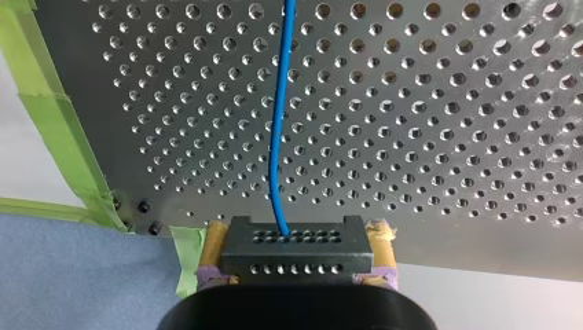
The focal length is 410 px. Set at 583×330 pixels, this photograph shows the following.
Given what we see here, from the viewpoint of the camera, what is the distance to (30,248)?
480mm

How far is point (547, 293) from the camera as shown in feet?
1.180

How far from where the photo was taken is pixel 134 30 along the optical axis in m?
0.268

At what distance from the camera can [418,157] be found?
29.1 centimetres

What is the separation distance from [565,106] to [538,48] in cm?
4.3

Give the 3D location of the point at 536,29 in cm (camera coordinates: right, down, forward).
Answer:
(13.1, -7.9, 22.3)

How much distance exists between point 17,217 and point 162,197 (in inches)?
8.12

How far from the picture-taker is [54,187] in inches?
15.57

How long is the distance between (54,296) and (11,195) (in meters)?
0.172

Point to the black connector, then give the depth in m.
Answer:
[297,256], 0.103 m

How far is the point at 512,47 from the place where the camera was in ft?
0.759

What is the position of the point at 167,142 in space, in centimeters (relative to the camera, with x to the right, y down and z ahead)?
(-9.9, -2.7, 32.6)

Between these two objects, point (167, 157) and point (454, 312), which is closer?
point (167, 157)

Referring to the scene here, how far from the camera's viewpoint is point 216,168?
0.335 metres

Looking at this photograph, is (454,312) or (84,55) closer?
(84,55)

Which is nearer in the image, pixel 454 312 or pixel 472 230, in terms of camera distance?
pixel 472 230

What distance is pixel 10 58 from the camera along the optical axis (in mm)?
301

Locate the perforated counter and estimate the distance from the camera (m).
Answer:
[447,138], 0.278 m

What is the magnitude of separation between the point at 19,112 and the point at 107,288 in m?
0.250

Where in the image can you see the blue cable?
[278,138]
